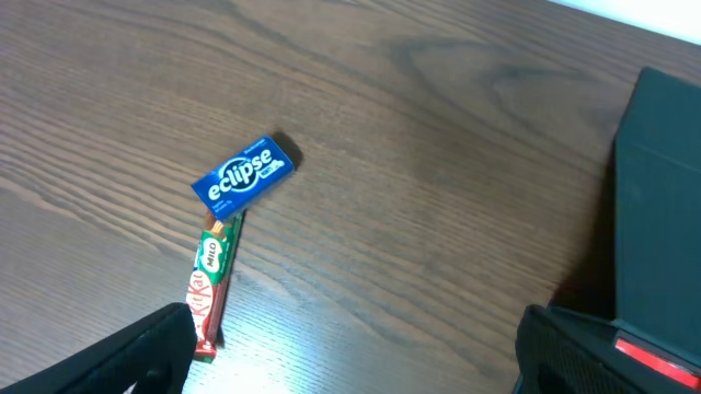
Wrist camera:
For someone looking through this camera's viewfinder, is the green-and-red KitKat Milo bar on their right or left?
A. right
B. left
B
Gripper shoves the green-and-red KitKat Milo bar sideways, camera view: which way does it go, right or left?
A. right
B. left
B
